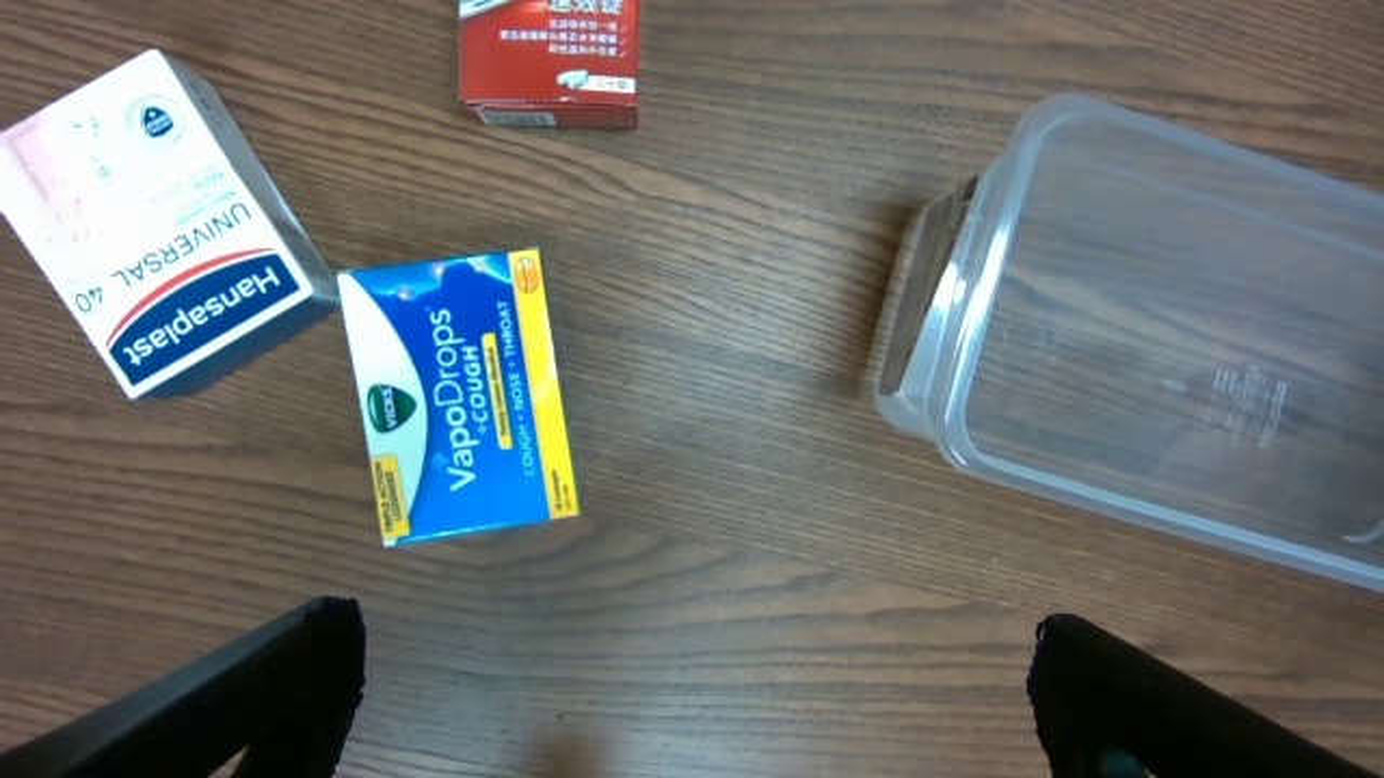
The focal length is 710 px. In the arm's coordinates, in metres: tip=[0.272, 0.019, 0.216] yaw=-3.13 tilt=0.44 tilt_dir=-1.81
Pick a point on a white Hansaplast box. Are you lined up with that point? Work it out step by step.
White Hansaplast box: pixel (156, 225)
Spot straight below the gripper: (634, 452)
Gap right in the picture ≈ -0.180 m
Gap up in the picture ≈ 0.089 m
Picture right, in the arm's axes = (cos(yaw), sin(yaw)) = (cos(-3.13), sin(-3.13)) = (-1.000, -0.012)
Picture up, in the arm's axes = (-sin(yaw), cos(yaw)) = (0.012, -1.000)
Move = gap right × picture right + gap up × picture up = -0.180 × (-1.000, -0.012) + 0.089 × (0.012, -1.000) = (0.181, -0.087) m
Goal = tip + move = (0.272, 0.019) + (0.181, -0.087) = (0.453, -0.068) m
Length of the move = √(0.181² + (-0.087)²) = 0.201 m
Lined up (within 0.02 m)? 0.201 ≥ 0.02, so no
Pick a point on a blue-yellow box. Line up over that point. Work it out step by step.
Blue-yellow box: pixel (448, 331)
Spot straight below the gripper: (634, 452)
Gap right in the picture ≈ -0.075 m
Gap up in the picture ≈ 0.051 m
Picture right, in the arm's axes = (cos(yaw), sin(yaw)) = (cos(-3.13), sin(-3.13)) = (-1.000, -0.012)
Picture up, in the arm's axes = (-sin(yaw), cos(yaw)) = (0.012, -1.000)
Move = gap right × picture right + gap up × picture up = -0.075 × (-1.000, -0.012) + 0.051 × (0.012, -1.000) = (0.076, -0.050) m
Goal = tip + move = (0.272, 0.019) + (0.076, -0.050) = (0.348, -0.031) m
Length of the move = √(0.076² + (-0.050)²) = 0.091 m
Already lined up (within 0.02 m)? 0.091 ≥ 0.02, so no
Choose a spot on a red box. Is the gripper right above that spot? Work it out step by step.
Red box: pixel (550, 50)
Spot straight below the gripper: (634, 452)
Gap right in the picture ≈ -0.035 m
Gap up in the picture ≈ 0.163 m
Picture right, in the arm's axes = (cos(yaw), sin(yaw)) = (cos(-3.13), sin(-3.13)) = (-1.000, -0.012)
Picture up, in the arm's axes = (-sin(yaw), cos(yaw)) = (0.012, -1.000)
Move = gap right × picture right + gap up × picture up = -0.035 × (-1.000, -0.012) + 0.163 × (0.012, -1.000) = (0.037, -0.163) m
Goal = tip + move = (0.272, 0.019) + (0.037, -0.163) = (0.309, -0.144) m
Length of the move = √(0.037² + (-0.163)²) = 0.167 m
Lined up (within 0.02 m)? 0.167 ≥ 0.02, so no
